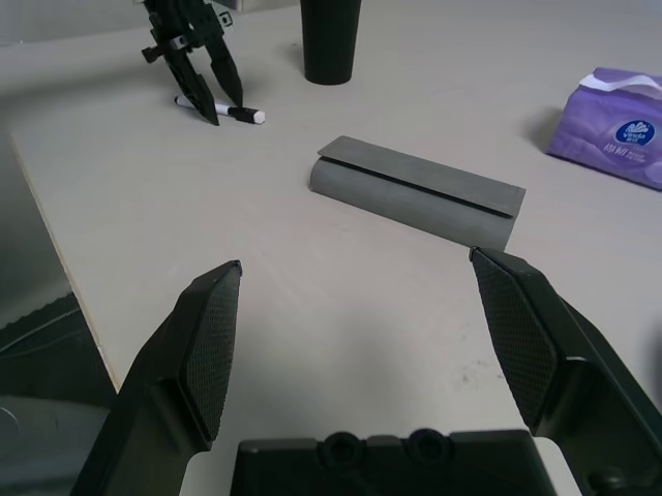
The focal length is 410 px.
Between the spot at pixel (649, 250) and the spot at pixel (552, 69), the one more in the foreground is the spot at pixel (649, 250).
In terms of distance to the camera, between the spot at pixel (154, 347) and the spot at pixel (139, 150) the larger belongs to the spot at pixel (139, 150).
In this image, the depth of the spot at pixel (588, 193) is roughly 354mm.
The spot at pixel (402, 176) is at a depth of 310mm.
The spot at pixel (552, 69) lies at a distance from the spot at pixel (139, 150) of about 567mm.
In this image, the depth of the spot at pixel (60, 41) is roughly 629mm.
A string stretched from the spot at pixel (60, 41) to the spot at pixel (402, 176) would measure 629mm.
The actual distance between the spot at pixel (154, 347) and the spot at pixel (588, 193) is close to 385mm.
